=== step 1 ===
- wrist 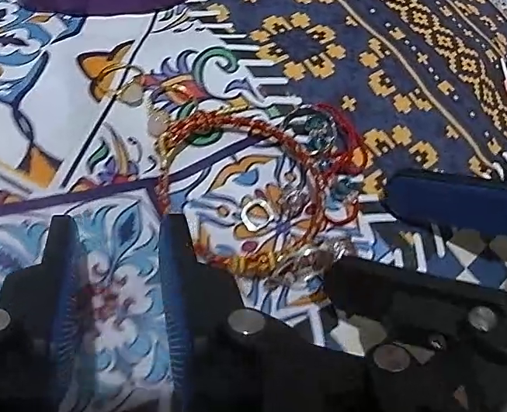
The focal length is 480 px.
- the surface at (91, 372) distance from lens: 116 millimetres
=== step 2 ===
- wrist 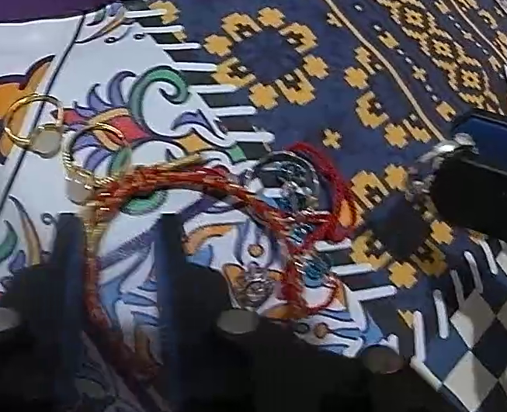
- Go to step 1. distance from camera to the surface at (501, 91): 224 millimetres
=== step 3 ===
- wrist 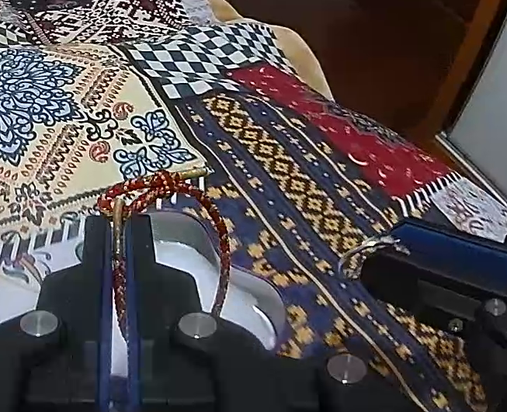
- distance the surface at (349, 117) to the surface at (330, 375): 339 millimetres
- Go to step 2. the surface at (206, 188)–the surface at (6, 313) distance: 72 millimetres
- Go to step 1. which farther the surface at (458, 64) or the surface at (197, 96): The surface at (458, 64)
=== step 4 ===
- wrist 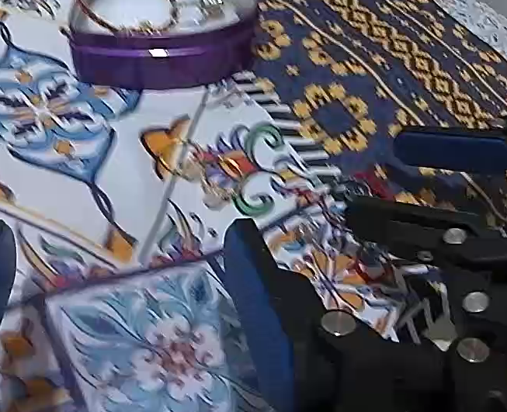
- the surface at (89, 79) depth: 224 millimetres
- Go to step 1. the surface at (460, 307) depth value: 109 millimetres
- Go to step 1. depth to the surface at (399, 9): 228 millimetres
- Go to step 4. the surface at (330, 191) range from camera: 211 millimetres
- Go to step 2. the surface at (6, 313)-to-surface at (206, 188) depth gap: 60 millimetres
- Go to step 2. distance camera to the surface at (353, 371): 80 millimetres
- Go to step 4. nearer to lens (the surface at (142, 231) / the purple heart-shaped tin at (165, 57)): The surface at (142, 231)
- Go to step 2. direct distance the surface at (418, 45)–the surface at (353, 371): 146 millimetres
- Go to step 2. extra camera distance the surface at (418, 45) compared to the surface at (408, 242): 34 millimetres
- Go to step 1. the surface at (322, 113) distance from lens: 190 millimetres
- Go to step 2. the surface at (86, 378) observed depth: 100 millimetres
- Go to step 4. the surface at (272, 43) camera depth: 259 millimetres
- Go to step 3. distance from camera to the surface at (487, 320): 121 millimetres
